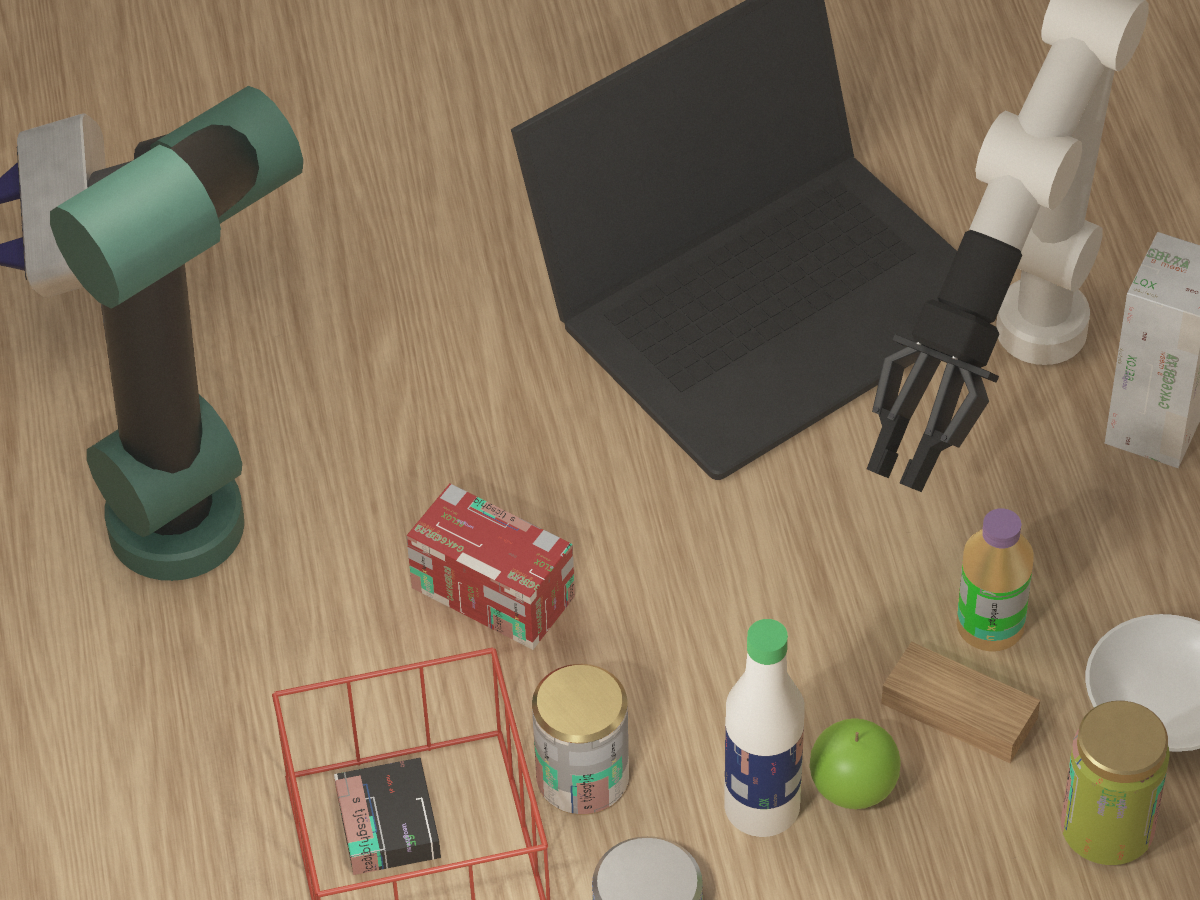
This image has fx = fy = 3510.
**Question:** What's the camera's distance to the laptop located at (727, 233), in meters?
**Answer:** 3.14 m

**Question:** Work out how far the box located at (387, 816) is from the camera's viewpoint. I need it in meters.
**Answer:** 2.75 m

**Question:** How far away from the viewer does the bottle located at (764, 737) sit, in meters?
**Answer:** 2.65 m

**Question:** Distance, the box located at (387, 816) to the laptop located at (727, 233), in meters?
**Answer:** 0.68 m

